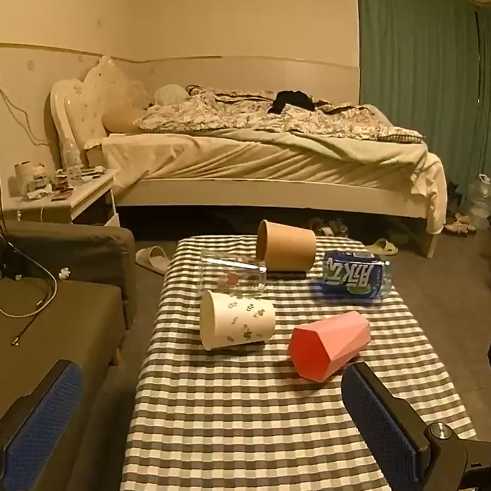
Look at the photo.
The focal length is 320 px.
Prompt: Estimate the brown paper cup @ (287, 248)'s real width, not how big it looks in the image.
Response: About 7.5 centimeters.

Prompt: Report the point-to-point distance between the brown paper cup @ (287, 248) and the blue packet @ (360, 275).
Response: Close to 12.6 centimeters.

